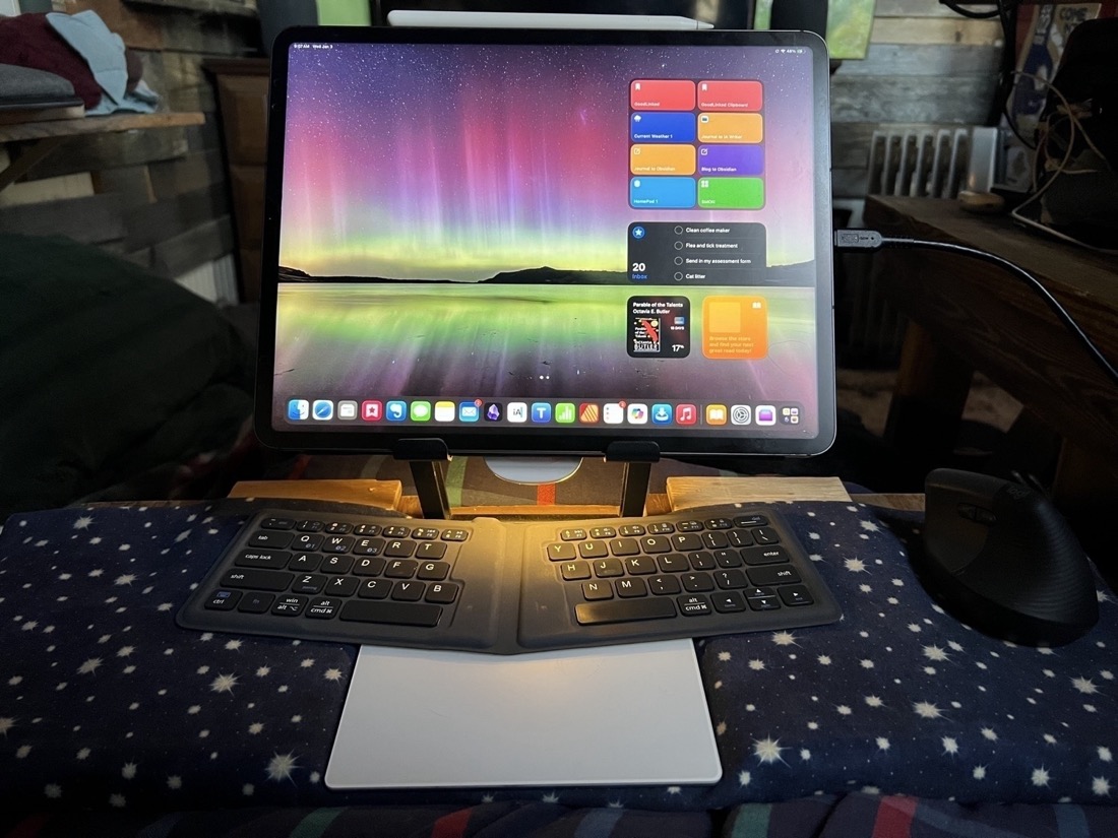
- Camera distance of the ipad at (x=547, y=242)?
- Approximately 51.0 cm.
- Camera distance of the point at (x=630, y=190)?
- Approximately 50.9 cm.
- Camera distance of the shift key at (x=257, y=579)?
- Approximately 46.3 cm.
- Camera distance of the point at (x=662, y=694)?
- Approximately 41.1 cm.
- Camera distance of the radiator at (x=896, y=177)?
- Approximately 193.8 cm.
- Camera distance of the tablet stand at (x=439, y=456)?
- Approximately 50.5 cm.
